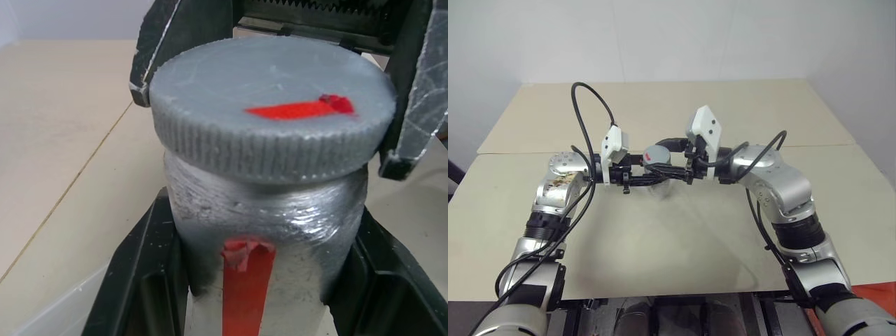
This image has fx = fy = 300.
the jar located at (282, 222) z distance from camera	54 millimetres.
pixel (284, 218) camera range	53 millimetres.
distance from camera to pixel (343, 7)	90 millimetres.
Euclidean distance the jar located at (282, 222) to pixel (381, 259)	24 millimetres.
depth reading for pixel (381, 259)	61 millimetres.
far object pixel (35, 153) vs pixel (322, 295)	Pixel (35, 153).
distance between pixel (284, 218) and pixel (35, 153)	385 millimetres.
